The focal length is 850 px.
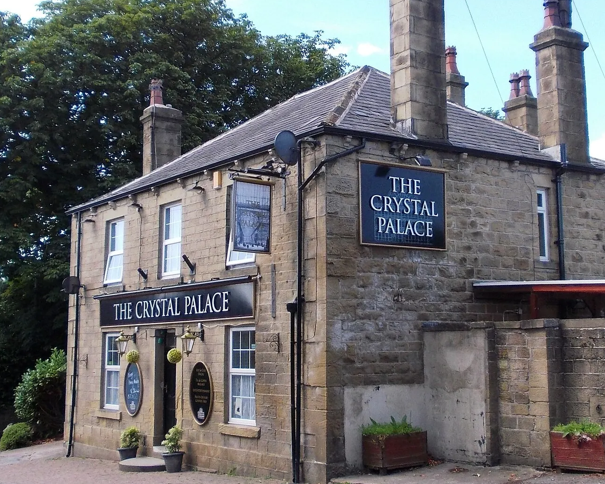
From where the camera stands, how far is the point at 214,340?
16.2m

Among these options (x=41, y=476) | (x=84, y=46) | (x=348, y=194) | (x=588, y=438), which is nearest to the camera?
(x=588, y=438)

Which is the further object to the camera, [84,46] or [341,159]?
[84,46]

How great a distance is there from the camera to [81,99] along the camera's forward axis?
91.2 feet

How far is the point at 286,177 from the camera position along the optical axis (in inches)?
567

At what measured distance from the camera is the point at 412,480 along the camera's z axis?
12.5 meters

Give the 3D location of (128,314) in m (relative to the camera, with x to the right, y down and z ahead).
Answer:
(-3.88, 1.61, 19.32)

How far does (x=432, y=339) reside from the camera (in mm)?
14151

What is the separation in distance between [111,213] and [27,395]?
7672mm

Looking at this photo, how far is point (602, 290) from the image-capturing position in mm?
13438

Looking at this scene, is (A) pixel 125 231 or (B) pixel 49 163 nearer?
(A) pixel 125 231

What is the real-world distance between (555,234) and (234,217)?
6.41m

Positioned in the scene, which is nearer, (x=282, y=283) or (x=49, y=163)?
(x=282, y=283)

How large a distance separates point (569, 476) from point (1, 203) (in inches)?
818

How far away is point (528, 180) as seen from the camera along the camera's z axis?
1608 cm

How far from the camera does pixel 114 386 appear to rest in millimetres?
20324

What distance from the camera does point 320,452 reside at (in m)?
13.2

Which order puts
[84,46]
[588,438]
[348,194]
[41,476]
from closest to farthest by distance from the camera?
[588,438] < [348,194] < [41,476] < [84,46]

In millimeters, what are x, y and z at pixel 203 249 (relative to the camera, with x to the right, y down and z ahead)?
(-1932, 146, 16839)

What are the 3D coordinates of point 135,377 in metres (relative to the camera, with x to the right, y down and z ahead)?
(-3.64, 2.95, 18.99)

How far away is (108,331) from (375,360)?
8.80 m

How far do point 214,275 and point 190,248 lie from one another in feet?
3.73

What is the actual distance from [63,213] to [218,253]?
12.8m
